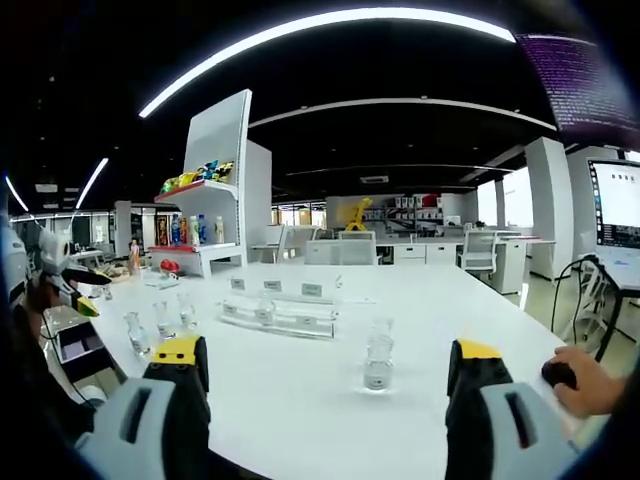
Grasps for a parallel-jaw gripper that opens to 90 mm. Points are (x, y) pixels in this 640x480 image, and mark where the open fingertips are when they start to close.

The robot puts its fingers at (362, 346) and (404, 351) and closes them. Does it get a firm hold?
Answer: Yes

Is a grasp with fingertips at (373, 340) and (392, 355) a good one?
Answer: No

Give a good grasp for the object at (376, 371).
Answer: [[366, 346], [398, 348]]

